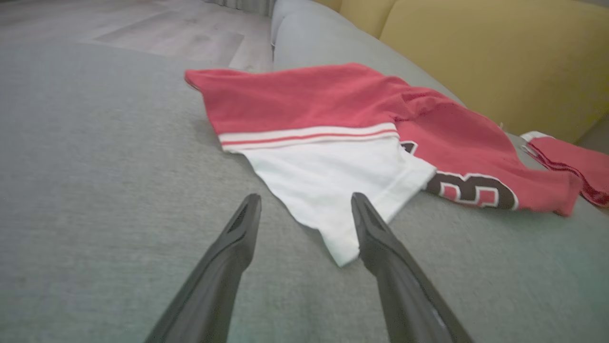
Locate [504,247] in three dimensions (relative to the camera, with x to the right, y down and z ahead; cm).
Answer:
(15.8, 5.3, 17.8)

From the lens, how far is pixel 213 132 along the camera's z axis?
189 mm

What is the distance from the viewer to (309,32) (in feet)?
2.667

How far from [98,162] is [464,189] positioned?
0.270 meters

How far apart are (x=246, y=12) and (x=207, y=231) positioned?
354.8 cm

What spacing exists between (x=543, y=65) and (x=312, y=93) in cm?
70.8

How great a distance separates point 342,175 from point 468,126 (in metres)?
0.184

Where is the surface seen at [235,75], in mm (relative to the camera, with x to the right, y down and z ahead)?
(-53, -82, 179)

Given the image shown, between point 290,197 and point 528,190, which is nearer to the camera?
point 290,197

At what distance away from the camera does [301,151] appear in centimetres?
18.8

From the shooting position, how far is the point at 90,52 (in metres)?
0.264

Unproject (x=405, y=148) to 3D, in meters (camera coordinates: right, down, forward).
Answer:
(0.094, -0.031, 0.216)

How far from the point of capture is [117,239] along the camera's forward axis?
113 millimetres

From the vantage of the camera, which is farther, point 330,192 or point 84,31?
point 84,31

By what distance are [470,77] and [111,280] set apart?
973 millimetres

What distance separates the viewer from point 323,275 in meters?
0.128

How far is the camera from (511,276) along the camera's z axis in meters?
0.161

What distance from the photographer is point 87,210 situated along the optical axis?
0.119 metres

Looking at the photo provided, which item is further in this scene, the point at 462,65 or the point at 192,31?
the point at 192,31

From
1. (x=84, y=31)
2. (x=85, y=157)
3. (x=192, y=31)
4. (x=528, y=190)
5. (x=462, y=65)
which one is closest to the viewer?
(x=85, y=157)

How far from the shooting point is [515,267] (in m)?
0.167

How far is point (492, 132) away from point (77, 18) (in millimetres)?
2213

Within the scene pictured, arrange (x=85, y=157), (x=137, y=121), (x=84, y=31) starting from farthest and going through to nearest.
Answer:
(x=84, y=31), (x=137, y=121), (x=85, y=157)
